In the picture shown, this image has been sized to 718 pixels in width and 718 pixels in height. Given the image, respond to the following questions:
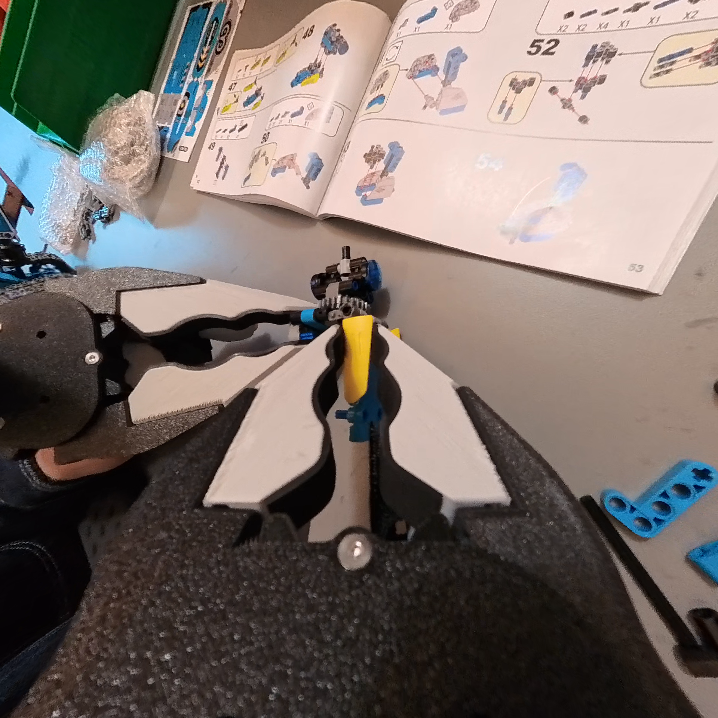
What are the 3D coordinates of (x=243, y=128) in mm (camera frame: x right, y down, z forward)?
(-98, -195, 255)

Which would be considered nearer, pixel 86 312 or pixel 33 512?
pixel 86 312

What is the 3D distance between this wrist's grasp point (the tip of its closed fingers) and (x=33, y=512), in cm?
33.5

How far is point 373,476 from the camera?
0.156 m

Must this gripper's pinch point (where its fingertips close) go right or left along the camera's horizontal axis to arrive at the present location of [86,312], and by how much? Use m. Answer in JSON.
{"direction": "left", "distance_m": 0.128}

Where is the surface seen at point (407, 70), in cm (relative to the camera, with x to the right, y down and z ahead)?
(2.7, -15.9, 16.6)

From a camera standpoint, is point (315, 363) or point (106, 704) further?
point (315, 363)

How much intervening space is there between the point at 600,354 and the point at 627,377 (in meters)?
0.012

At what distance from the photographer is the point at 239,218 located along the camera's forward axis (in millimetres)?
256

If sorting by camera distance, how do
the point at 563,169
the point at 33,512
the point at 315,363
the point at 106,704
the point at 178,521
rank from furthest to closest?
1. the point at 33,512
2. the point at 563,169
3. the point at 315,363
4. the point at 178,521
5. the point at 106,704

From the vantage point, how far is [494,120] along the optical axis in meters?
0.147

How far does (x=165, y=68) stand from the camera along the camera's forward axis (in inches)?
14.43

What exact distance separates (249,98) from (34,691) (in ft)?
1.141

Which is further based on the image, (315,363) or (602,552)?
(315,363)

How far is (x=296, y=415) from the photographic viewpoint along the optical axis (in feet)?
0.278

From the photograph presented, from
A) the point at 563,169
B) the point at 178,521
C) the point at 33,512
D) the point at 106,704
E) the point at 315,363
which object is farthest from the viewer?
the point at 33,512

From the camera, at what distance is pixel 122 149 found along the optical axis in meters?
0.311

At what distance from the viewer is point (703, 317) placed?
106mm

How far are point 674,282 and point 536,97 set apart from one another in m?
0.103

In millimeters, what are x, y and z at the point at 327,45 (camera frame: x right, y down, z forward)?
(-20, -200, 192)

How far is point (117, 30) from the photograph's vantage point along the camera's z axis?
342mm

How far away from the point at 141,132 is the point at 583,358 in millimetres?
425

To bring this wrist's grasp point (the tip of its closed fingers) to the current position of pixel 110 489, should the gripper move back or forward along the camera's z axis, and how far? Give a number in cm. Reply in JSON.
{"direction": "forward", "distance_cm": 12.2}

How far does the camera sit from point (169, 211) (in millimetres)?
324

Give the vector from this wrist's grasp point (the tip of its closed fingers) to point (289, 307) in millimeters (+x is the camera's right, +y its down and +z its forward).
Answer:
(-37, -13, 9)

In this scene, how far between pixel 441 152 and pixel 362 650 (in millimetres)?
192

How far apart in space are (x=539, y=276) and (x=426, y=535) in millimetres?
125
